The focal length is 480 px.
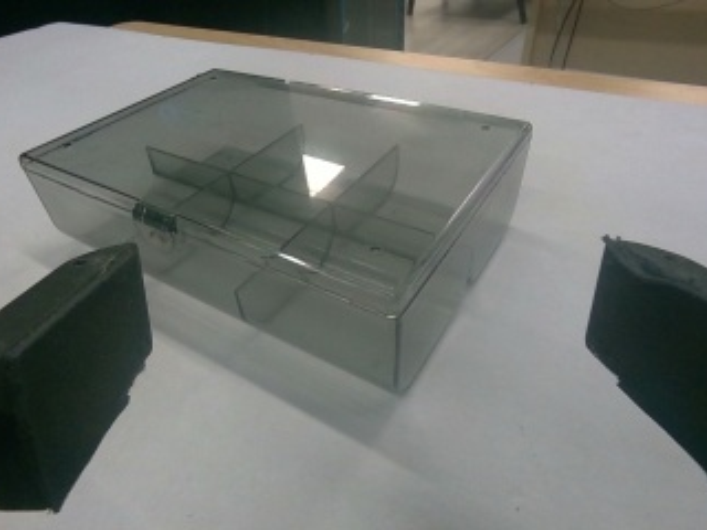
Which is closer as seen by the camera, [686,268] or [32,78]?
[686,268]

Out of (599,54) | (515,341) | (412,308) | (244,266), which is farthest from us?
(599,54)

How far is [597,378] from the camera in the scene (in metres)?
0.162

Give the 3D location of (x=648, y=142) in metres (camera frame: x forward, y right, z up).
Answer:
(0.290, 0.174, 0.073)

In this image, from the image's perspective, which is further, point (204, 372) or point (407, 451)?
point (204, 372)

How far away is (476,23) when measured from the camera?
3098 mm

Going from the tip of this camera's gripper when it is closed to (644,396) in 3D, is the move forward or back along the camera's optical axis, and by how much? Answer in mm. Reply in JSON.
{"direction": "back", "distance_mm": 32}

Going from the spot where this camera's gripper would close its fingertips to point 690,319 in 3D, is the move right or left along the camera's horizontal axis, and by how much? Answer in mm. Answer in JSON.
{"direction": "right", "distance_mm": 45}

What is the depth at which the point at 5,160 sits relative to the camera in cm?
30.5

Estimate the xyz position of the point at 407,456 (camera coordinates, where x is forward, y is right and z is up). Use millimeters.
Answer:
(143, 16, -56)

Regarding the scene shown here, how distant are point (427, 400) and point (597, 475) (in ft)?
0.168

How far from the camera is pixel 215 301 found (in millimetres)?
185

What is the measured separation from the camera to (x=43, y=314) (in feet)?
0.216

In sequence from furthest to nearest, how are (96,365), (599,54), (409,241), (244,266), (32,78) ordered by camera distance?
(599,54), (32,78), (409,241), (244,266), (96,365)

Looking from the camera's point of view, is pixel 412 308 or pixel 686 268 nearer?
pixel 686 268

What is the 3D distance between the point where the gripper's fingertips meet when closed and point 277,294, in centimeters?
5.1

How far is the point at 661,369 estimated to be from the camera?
7.7cm

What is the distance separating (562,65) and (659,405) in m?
1.549

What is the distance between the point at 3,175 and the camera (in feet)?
0.947

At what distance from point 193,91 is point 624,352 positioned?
242mm

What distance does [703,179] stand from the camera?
0.838 feet

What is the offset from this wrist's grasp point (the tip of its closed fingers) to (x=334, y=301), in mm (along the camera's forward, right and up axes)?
(26, -9, -4)

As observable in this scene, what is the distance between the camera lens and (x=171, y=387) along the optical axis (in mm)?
163

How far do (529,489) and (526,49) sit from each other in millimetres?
1544

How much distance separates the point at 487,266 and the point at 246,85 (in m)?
0.157

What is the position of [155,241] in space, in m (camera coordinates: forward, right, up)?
(0.177, -0.074, 0.009)

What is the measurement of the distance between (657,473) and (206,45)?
52.2 cm
